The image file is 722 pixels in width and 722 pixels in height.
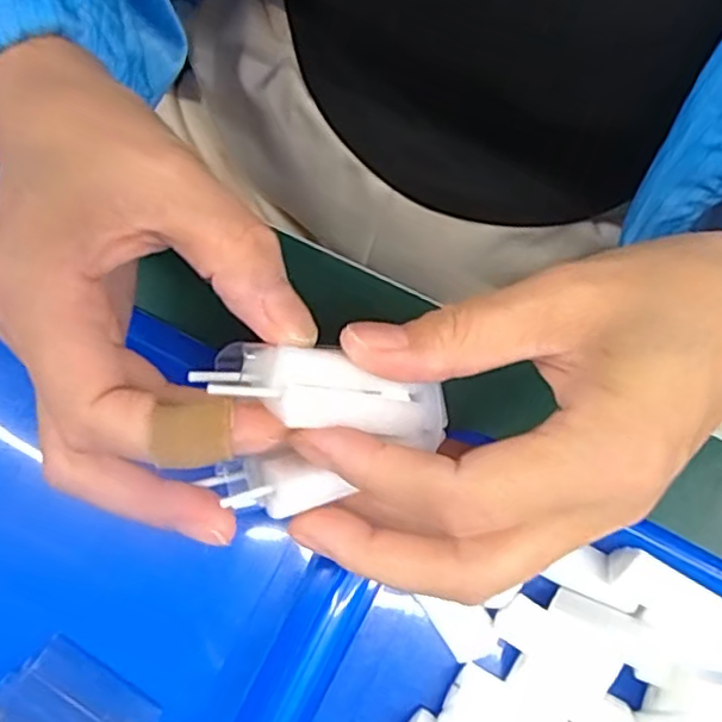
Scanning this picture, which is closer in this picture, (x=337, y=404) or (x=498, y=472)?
(x=498, y=472)

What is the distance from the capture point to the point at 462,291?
1.321 ft

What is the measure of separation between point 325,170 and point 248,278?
0.206m

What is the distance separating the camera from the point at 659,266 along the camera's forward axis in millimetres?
195

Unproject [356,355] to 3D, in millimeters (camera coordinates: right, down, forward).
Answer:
(-2, -1, 192)

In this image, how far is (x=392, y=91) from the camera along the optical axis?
30.5 centimetres

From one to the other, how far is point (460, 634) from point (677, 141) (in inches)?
7.40

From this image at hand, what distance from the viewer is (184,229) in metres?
0.190

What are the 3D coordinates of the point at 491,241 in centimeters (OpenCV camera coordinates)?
(6.5, -5.9, 37.3)

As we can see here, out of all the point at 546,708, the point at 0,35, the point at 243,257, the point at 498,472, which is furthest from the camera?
the point at 546,708

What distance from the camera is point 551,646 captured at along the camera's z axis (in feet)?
0.872

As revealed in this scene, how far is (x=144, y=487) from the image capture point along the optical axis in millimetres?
198

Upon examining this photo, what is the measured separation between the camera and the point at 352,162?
1.204ft

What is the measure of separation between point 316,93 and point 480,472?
0.830ft

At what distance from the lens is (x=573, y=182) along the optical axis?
0.972 feet

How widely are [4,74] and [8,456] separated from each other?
0.148 meters

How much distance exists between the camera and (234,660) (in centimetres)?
27.3

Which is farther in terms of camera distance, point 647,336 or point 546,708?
point 546,708

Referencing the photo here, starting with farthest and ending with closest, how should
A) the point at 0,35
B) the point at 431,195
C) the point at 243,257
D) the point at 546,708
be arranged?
the point at 431,195
the point at 546,708
the point at 0,35
the point at 243,257

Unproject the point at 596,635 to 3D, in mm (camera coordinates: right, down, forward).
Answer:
(89, 105, 265)

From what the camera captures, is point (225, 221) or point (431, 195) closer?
point (225, 221)

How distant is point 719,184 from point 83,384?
0.206 meters

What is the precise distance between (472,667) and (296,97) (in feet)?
0.931
